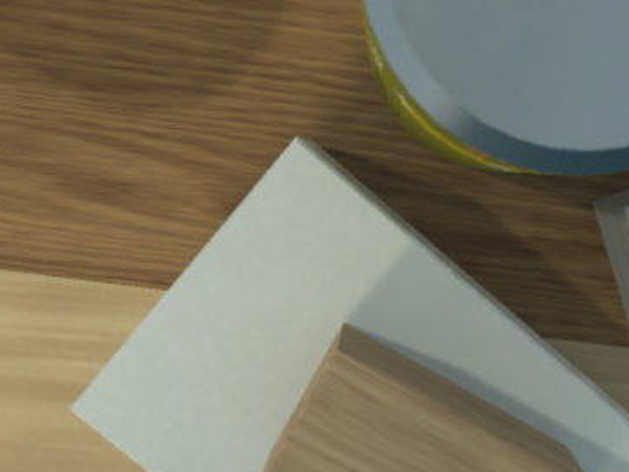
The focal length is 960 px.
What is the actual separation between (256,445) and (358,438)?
4.0cm

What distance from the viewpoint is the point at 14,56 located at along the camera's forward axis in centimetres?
27.1

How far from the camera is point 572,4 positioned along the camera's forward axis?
0.500ft

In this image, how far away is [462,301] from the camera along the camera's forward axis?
0.214 meters

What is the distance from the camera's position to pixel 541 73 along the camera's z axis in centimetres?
15.4

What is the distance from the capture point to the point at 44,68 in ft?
0.887

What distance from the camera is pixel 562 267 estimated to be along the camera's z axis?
26.4 cm

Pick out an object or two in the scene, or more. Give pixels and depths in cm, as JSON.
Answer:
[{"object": "can", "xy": [578, 14], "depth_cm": 15.2}, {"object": "box", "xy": [367, 274], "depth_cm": 21.5}]

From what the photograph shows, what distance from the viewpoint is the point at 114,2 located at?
0.268 meters

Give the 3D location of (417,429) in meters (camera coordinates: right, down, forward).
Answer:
(0.020, 0.038, 0.187)

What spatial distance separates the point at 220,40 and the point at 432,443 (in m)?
0.132

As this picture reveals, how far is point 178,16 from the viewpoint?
267 millimetres

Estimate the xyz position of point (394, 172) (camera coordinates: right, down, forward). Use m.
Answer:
(0.022, -0.017, 0.266)
